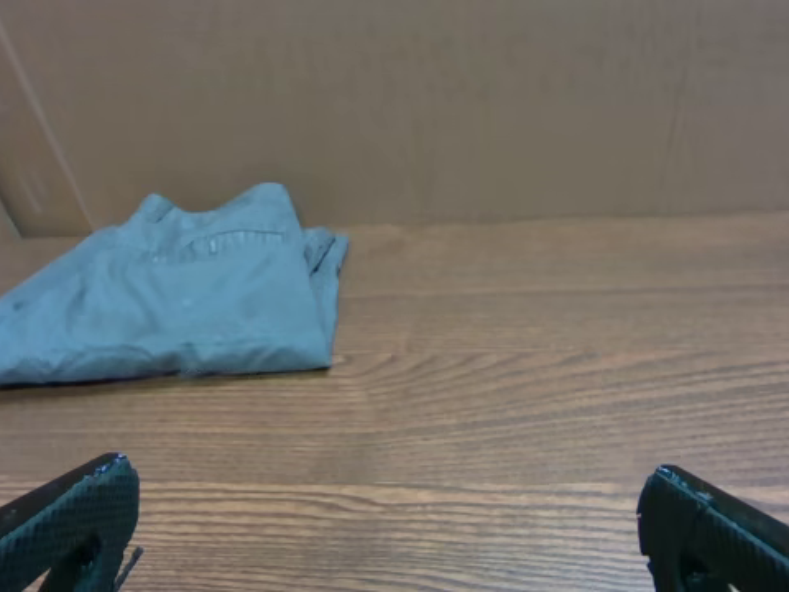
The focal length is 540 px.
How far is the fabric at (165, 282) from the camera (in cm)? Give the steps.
True size ≈ 27.9 cm
Endpoints: (11, 291), (337, 274)
Size in pixels = √((337 - 11)² + (291 - 274)²) = 326 px
Distance from the camera = focal length · true size / size in pixels = 540 · 27.9 / 326 = 46.2 cm
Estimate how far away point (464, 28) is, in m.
0.496
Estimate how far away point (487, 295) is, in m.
0.468
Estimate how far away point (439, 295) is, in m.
0.474
